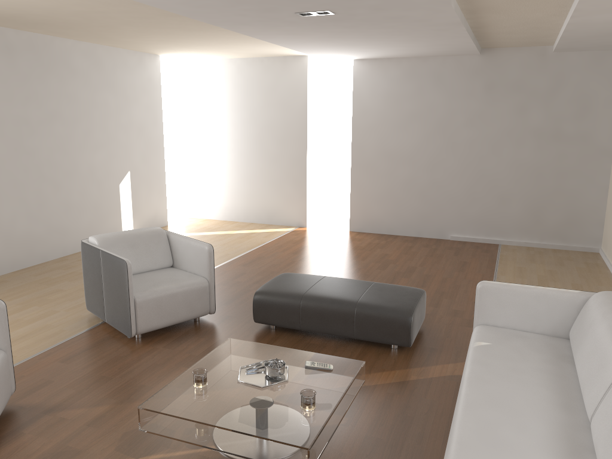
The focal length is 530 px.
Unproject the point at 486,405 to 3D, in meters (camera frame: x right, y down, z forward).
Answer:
(0.84, 0.82, 2.45)

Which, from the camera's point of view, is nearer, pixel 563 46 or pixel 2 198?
pixel 2 198

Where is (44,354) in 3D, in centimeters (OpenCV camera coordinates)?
(-189, 90, 382)

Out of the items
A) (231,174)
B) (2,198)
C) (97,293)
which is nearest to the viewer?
(97,293)

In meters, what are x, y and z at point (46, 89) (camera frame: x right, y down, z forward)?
(-2.98, -1.60, 6.09)

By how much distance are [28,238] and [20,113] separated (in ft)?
4.56

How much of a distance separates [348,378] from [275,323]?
4.60 ft

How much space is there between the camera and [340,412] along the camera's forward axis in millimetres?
2678

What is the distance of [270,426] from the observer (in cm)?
242

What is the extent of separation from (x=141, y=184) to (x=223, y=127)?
167 cm

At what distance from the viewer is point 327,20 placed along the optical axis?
4.56 m

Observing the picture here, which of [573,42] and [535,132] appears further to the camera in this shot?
[535,132]

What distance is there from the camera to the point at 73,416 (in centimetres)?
304

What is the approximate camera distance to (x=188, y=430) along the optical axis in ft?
8.52

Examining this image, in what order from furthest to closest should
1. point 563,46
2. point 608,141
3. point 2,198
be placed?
point 608,141 → point 563,46 → point 2,198

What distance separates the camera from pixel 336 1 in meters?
3.84

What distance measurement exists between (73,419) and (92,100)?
484cm

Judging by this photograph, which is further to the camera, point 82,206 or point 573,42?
point 82,206

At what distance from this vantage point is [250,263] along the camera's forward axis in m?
6.27

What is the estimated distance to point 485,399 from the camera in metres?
2.51

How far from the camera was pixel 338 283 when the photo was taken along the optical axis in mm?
4364

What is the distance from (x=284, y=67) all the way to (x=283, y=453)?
6554mm

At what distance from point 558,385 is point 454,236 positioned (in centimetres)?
496
